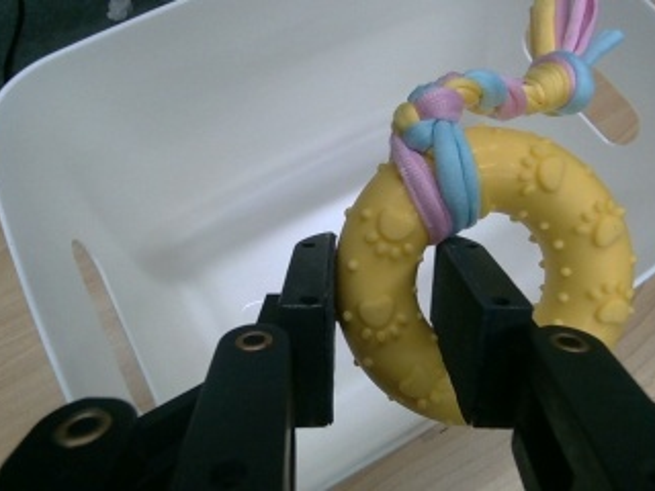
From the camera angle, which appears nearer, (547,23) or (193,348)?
(547,23)

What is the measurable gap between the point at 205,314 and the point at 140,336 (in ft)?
0.240

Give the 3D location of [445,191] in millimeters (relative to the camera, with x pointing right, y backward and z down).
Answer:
(21, -77, -9)

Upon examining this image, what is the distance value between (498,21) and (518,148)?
0.217 m

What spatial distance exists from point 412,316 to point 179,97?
0.579 ft

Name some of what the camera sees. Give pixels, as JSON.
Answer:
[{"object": "braided rope", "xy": [479, 97]}, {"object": "ring", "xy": [578, 258]}]

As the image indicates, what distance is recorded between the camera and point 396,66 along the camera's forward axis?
28.0 cm

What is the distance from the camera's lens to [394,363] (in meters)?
0.085

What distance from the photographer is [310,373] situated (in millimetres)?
74

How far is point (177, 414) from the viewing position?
0.215ft

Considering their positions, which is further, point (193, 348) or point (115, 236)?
point (193, 348)

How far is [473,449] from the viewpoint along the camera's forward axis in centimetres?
25.7

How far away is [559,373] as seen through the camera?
5.9cm

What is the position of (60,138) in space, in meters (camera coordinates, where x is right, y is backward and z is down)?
(-0.112, -0.189, -0.045)

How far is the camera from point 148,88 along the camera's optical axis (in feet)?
0.661

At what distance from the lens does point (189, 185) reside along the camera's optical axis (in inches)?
10.56

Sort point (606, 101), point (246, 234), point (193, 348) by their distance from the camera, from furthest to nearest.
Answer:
point (606, 101), point (246, 234), point (193, 348)

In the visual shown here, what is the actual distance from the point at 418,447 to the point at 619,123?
28.1 cm
